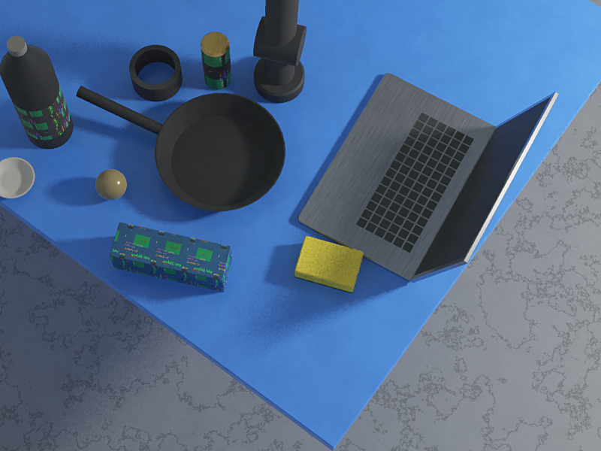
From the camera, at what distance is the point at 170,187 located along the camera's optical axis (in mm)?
2072

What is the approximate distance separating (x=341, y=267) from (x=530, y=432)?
2.768ft

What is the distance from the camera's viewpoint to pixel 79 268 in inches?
107.53

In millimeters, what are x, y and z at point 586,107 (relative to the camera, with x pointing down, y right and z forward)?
(-301, 732, 2925)

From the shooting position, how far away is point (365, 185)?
2114 mm

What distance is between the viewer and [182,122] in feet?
7.030

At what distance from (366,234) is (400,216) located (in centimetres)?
7.3

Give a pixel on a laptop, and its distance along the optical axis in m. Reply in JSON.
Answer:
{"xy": [418, 180], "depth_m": 2.119}

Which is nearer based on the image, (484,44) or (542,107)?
(542,107)

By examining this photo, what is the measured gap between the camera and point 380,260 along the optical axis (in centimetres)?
206.1

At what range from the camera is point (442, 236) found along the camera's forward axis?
80.11 inches

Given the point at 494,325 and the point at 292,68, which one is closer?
the point at 292,68

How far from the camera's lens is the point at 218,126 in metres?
2.158

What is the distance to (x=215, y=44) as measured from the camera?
207.3 cm

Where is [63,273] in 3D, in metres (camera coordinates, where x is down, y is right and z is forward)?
(0.114, -0.566, 2.726)

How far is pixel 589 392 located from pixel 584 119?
2.324ft

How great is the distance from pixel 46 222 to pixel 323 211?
19.94 inches

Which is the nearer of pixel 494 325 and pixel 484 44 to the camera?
pixel 484 44
